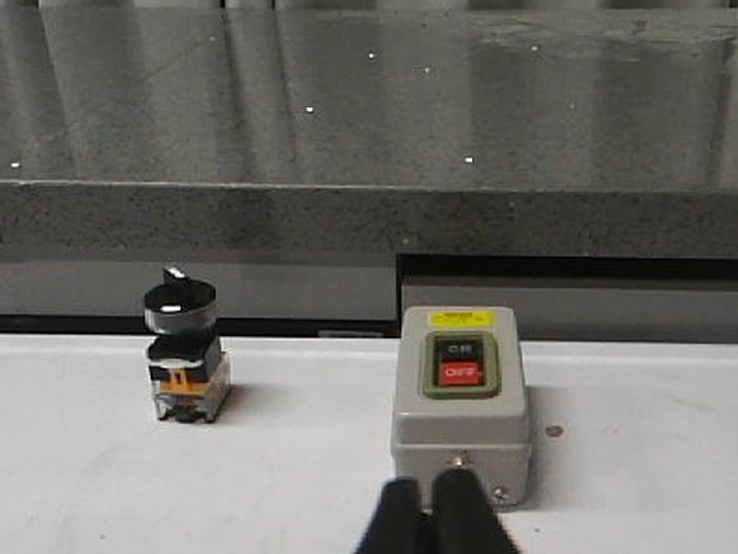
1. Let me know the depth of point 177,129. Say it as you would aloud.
Six hundred six millimetres
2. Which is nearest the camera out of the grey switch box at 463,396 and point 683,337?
The grey switch box at 463,396
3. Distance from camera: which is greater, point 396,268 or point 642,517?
Point 396,268
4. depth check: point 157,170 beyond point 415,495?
Yes
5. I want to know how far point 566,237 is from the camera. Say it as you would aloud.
Four hundred eighty-nine millimetres
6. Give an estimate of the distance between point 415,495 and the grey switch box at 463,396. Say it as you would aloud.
Two hundred seventy-nine millimetres
